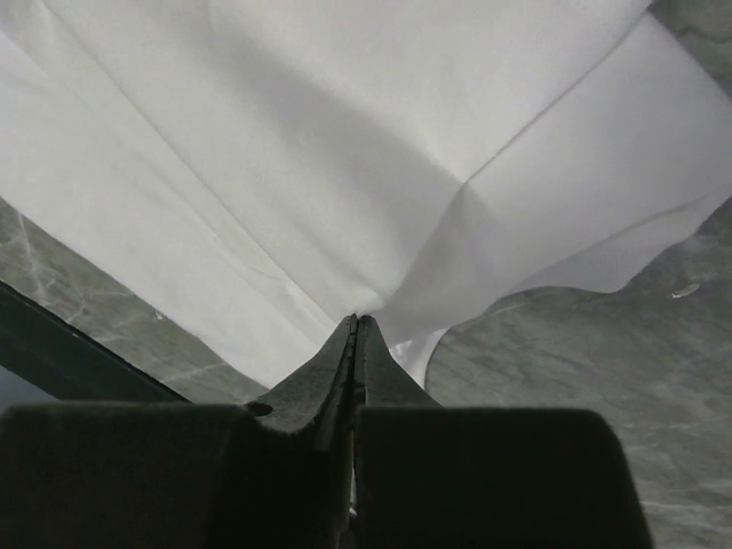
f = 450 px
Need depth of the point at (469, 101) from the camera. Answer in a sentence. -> The point at (469, 101) lies at roughly 0.136 m from the camera.
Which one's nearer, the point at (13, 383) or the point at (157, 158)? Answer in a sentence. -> Of the two, the point at (13, 383) and the point at (157, 158), the one nearest the camera is the point at (157, 158).
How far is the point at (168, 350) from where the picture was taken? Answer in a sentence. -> The distance between the lens and the point at (168, 350) is 0.286 m.
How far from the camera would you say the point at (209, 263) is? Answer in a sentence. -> From the lens, the point at (209, 263) is about 0.213 m away.
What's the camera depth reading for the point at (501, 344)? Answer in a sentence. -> The point at (501, 344) sits 0.198 m from the camera.
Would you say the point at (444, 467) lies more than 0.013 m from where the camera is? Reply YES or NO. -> YES
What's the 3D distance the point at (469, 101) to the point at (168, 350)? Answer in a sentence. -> The point at (168, 350) lies at a distance from the point at (469, 101) of about 0.243 m.
